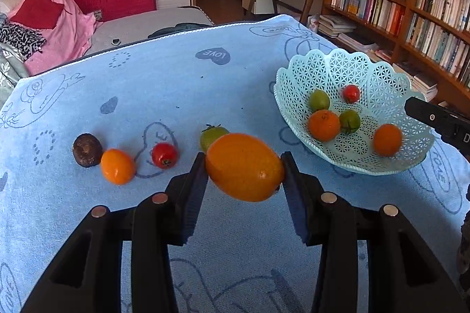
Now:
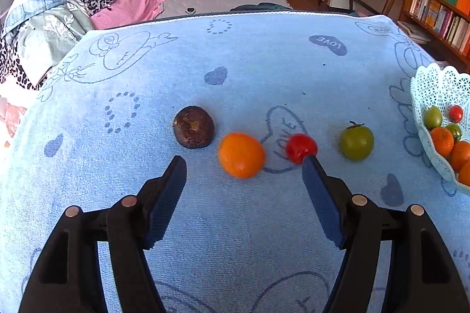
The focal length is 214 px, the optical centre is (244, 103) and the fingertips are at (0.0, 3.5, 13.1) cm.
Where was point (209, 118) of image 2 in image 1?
[96, 141]
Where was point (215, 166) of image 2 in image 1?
[103, 178]
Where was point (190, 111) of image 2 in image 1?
[82, 138]
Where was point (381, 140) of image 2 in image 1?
[249, 135]
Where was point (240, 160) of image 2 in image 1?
[114, 170]
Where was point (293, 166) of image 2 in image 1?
[161, 171]
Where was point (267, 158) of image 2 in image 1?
[140, 167]
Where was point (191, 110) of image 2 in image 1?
[83, 136]
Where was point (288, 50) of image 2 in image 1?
[173, 70]
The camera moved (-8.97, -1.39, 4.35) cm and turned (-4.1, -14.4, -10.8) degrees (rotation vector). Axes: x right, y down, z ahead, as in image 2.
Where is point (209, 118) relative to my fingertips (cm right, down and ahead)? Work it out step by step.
Same point in image 1: (96, 141)
Lens distortion: too large to triangulate
Estimated depth ≈ 20.4 cm
Right of the camera = (x - centre x) × depth / focal length = (209 - 244) × 20.4 / 214 = -3.3 cm
Down from the camera = (y - centre y) × depth / focal length = (118 - 103) × 20.4 / 214 = 1.4 cm
Offset = (right, down, depth) - fingertips = (-3.3, 1.4, 20.4) - (0.0, 3.5, 13.1) = (-3.3, -2.1, 7.3) cm
Between the fingers? no
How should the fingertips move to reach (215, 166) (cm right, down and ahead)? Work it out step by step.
Same point in image 1: (103, 178)
Lens distortion: too large to triangulate
Estimated depth ≈ 18.6 cm
Right of the camera ≈ -2.7 cm
Down from the camera ≈ 5.8 cm
Offset = (right, down, depth) - fingertips = (-2.7, 5.8, 18.6) - (0.0, 3.5, 13.1) = (-2.7, 2.3, 5.5) cm
Between the fingers? no
